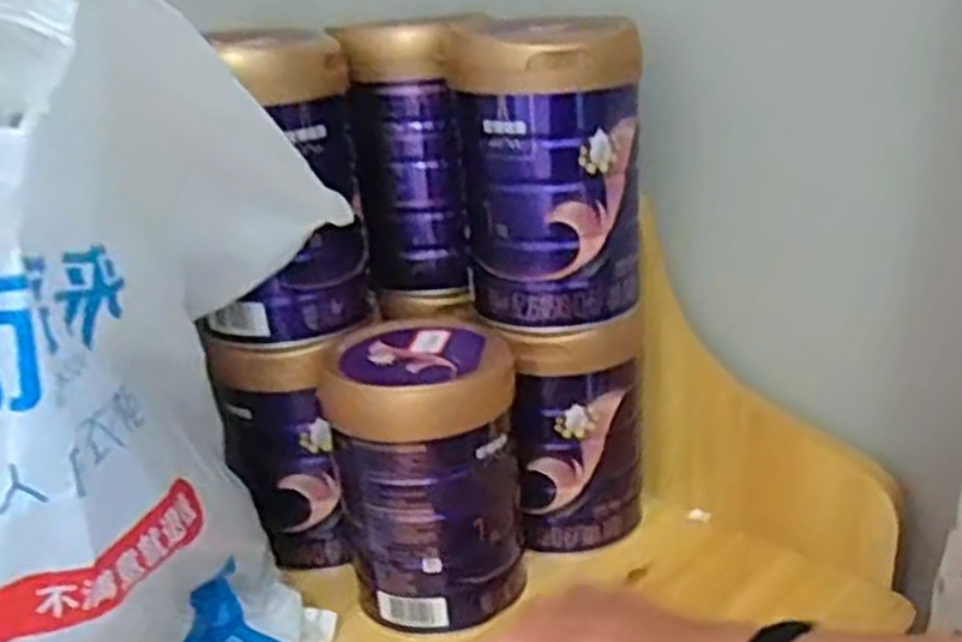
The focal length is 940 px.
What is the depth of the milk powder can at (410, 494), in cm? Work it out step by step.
Edge pixels: (414, 320), (430, 634)
True size ≈ 22.7 cm
Size in pixels = √((430 − 414)² + (634 − 320)²) = 314 px
Distance = focal length × true size / size in pixels = 940 × 22.7 / 314 = 68.0 cm
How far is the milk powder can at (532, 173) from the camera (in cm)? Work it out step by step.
Edge pixels: (543, 17), (543, 330)
True size ≈ 22.1 cm
Size in pixels = 330 − 17 = 313 px
Distance = focal length × true size / size in pixels = 940 × 22.1 / 313 = 66.4 cm
